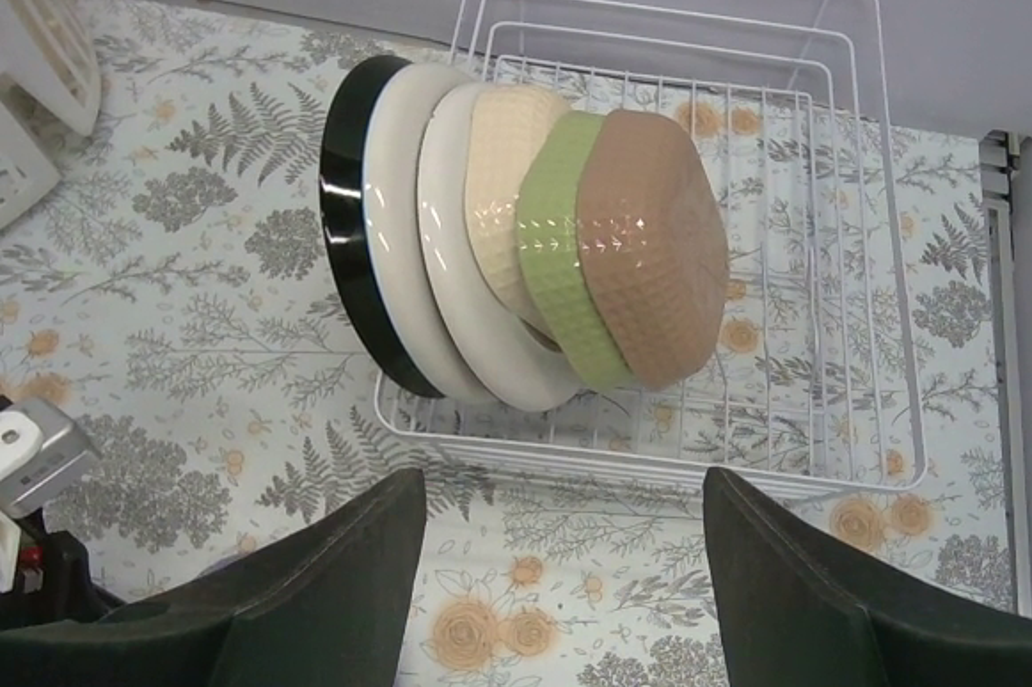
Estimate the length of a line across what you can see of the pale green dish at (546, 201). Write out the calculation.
Physical size ≈ 13.8 cm
Edge pixels: (554, 125), (582, 381)
Size in pixels = sqrt((582 - 554)^2 + (381 - 125)^2) = 258 px
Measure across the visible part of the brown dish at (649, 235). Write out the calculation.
Physical size ≈ 15.0 cm
Edge pixels: (614, 111), (688, 376)
Size in pixels = sqrt((688 - 614)^2 + (376 - 111)^2) = 275 px
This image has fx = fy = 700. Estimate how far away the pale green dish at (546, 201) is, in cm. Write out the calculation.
Depth = focal length * physical size / size in pixels = 700 * 13.8 / 258 = 37.4 cm
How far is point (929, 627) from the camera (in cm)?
6.8
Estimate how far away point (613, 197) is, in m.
0.338
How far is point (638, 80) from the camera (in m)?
0.605
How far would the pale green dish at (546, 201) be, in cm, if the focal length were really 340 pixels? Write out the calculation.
Depth = focal length * physical size / size in pixels = 340 * 13.8 / 258 = 18.2 cm
